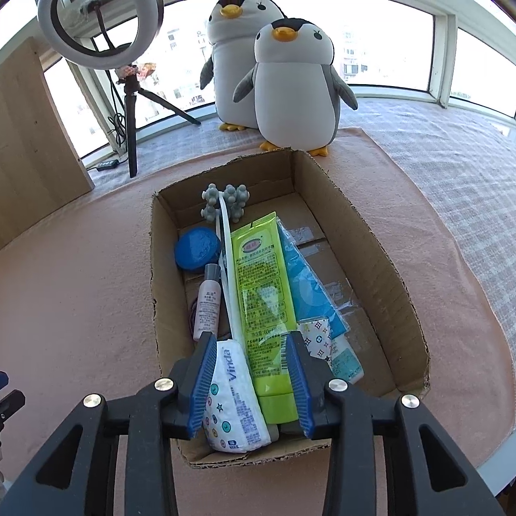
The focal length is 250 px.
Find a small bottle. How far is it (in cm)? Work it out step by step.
Position in the image: (207, 306)
Edges: (196, 301), (220, 304)
Apparent span = √((220 - 196)² + (304 - 301)²) = 24 px
Physical span ≈ 2.1 cm
Distance = focal length × physical span / apparent span = 250 × 2.1 / 24 = 21.9 cm
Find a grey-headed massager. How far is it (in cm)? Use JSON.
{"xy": [229, 199], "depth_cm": 23.7}
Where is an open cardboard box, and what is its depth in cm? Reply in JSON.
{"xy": [388, 278], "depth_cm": 16.0}
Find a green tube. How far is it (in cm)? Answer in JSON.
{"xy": [263, 294], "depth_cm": 17.4}
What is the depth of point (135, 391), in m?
0.203
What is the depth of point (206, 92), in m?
0.434
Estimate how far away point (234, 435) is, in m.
0.124
